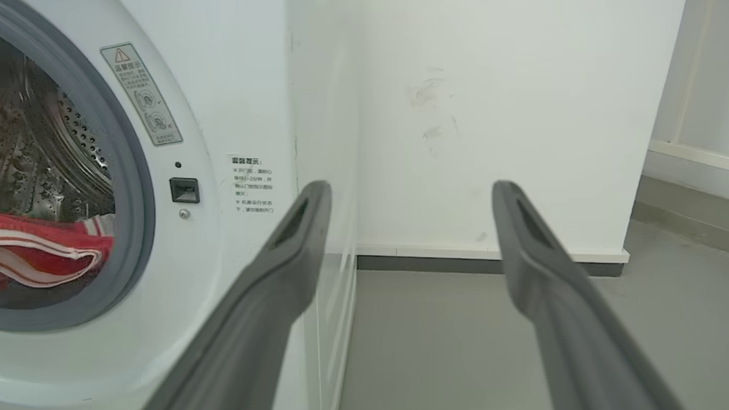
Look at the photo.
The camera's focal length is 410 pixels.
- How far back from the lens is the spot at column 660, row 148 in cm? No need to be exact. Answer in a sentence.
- The spot at column 660, row 148 lies at roughly 139 centimetres from the camera.
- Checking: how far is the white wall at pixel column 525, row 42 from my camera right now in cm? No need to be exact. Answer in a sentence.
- The camera's distance to the white wall at pixel column 525, row 42 comes out to 83 centimetres.
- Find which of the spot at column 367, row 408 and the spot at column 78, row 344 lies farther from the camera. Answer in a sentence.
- Depth comparison of the spot at column 367, row 408 and the spot at column 78, row 344: the farther is the spot at column 367, row 408.
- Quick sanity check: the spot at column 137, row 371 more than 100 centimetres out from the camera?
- no
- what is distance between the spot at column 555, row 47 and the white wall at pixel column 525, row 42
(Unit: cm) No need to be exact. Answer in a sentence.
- The vector from the spot at column 555, row 47 to the white wall at pixel column 525, row 42 has a length of 7 centimetres.
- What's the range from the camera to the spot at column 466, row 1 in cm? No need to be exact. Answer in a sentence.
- From where the picture was taken, the spot at column 466, row 1 is about 81 centimetres away.
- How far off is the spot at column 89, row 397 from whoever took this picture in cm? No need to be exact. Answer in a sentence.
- The z-distance from the camera to the spot at column 89, row 397 is 46 centimetres.
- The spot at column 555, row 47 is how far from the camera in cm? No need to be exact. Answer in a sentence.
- The z-distance from the camera to the spot at column 555, row 47 is 83 centimetres.
